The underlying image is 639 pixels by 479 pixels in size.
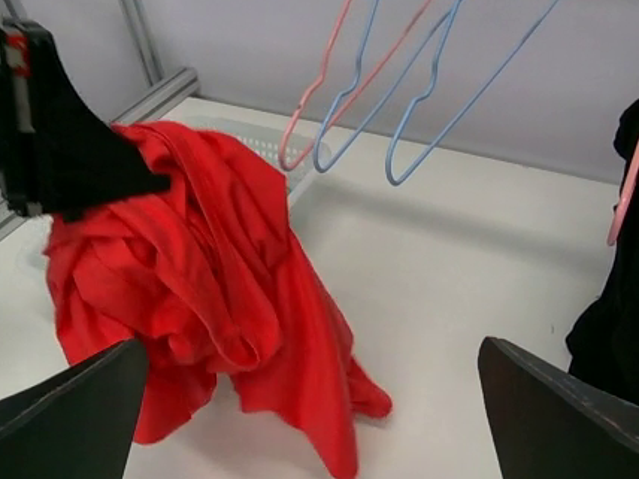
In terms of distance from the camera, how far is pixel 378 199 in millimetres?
847

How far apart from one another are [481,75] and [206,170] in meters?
0.588

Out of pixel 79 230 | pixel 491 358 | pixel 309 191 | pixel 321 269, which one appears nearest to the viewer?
pixel 491 358

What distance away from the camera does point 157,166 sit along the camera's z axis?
0.374m

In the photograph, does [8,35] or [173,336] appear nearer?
[8,35]

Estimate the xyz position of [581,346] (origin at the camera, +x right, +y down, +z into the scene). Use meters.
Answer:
(0.274, 0.112, 0.601)

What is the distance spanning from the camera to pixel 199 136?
390 millimetres

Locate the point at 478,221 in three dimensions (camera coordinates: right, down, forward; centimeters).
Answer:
(21.4, -2.3, 78.9)

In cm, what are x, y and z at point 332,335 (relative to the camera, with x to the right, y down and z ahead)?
(1.0, 7.5, 45.2)

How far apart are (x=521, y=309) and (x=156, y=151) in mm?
471

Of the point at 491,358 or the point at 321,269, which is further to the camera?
the point at 321,269

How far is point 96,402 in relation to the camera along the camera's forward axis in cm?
11.5

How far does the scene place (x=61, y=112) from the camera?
32.5cm

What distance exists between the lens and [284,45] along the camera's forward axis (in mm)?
994

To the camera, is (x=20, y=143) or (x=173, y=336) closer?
(x=20, y=143)

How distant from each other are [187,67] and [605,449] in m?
1.160

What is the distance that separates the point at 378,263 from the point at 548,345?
0.750 feet

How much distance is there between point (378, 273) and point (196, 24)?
615 mm

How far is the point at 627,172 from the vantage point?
0.317 m

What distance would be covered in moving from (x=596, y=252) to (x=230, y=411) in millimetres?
483

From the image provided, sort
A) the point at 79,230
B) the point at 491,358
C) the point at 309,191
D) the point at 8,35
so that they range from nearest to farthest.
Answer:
the point at 491,358, the point at 8,35, the point at 79,230, the point at 309,191

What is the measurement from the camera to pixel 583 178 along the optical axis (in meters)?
0.870

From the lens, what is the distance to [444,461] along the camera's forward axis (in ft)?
1.781
